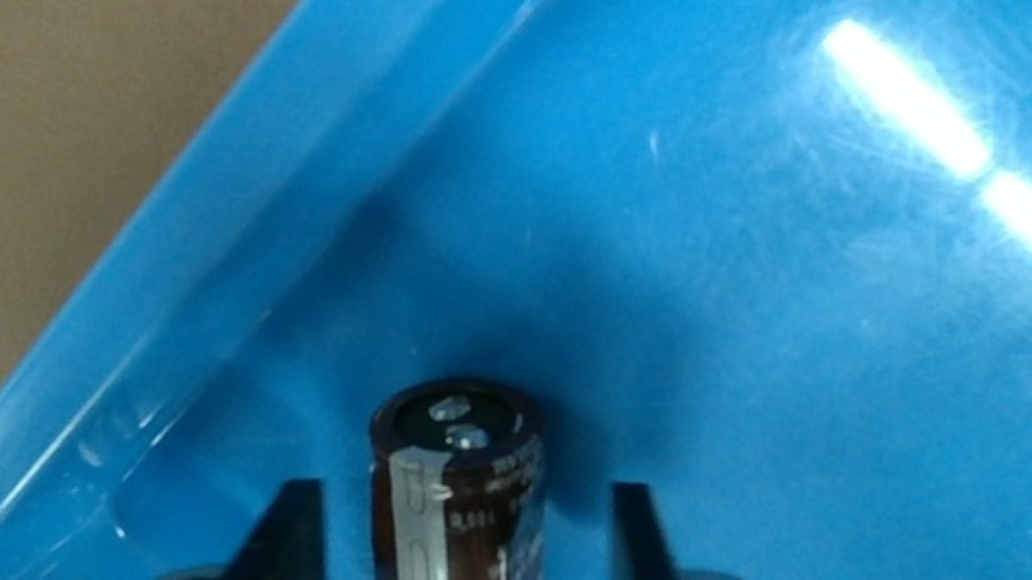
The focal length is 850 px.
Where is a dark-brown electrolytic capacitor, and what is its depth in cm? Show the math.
Position in the image: (459, 574)
Edges: (374, 563), (542, 563)
Apparent size = 542 − 374 = 168 px
Actual size ≈ 2.8 cm
Distance from the camera = focal length × actual size / apparent size = 850 × 2.8 / 168 = 14.2 cm
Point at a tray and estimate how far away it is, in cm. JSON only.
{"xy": [859, 140], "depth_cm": 13.7}
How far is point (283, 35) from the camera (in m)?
0.11
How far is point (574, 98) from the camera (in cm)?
13.8
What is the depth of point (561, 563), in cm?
16.9
